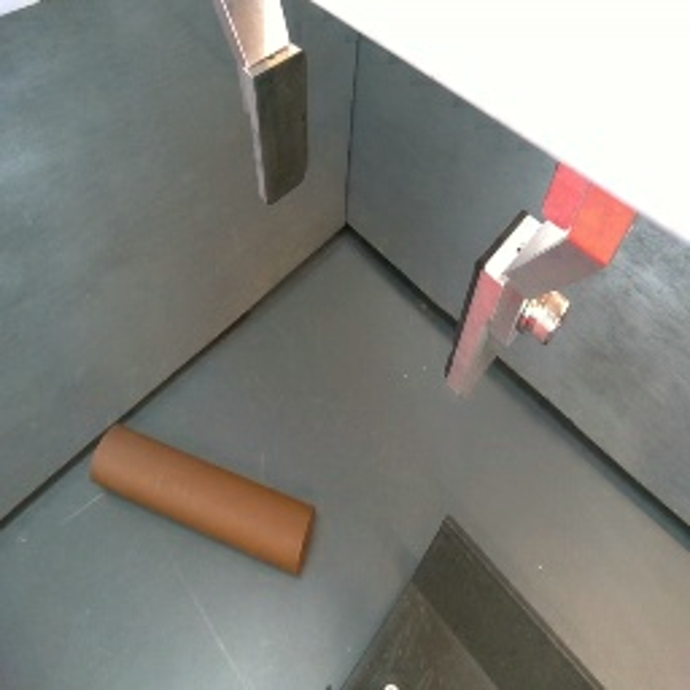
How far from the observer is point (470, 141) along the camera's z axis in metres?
0.35

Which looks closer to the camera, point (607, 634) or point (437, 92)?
point (607, 634)

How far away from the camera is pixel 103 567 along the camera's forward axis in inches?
10.66

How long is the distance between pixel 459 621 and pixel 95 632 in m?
0.22

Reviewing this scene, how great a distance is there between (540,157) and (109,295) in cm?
33.6

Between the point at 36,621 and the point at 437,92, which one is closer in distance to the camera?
the point at 36,621

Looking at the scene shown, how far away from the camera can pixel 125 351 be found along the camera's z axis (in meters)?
0.31

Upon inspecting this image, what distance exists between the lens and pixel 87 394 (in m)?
0.30

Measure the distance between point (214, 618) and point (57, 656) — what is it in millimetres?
91

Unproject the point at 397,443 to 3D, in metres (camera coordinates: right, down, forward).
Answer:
(0.045, 0.053, 0.313)

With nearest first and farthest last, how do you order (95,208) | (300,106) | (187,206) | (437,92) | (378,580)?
1. (300,106)
2. (378,580)
3. (95,208)
4. (187,206)
5. (437,92)

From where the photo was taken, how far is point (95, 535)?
281mm

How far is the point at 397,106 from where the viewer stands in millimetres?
389

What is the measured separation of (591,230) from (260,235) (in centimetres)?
30.6

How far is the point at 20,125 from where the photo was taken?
27.5 centimetres

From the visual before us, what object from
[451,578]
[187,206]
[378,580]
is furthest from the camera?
[187,206]

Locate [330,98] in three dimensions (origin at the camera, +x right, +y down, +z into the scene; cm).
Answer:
(-0.6, -17.7, 39.7)

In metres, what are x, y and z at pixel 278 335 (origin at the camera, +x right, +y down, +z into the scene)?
(-0.049, -0.008, 0.360)

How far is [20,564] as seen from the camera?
0.27 metres

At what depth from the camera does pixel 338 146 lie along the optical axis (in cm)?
40.4

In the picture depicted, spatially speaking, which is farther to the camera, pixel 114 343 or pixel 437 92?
pixel 437 92

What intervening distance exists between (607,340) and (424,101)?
0.21m

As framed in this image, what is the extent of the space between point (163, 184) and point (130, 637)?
23.6 centimetres
